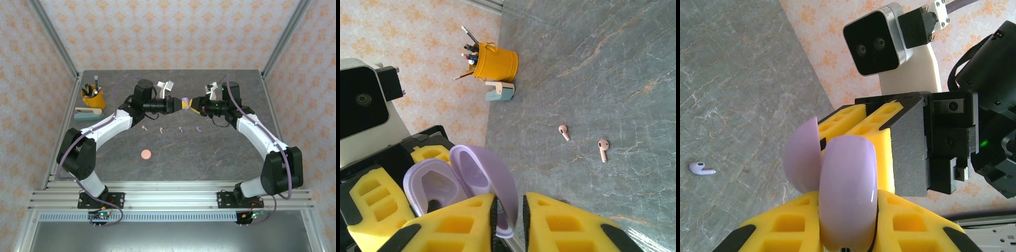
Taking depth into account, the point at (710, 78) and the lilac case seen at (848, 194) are 34.2cm apart.
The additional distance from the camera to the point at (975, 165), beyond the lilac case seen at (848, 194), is 14.4cm.
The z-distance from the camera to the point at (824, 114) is 57.9cm.
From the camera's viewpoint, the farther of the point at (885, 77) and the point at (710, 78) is the point at (710, 78).
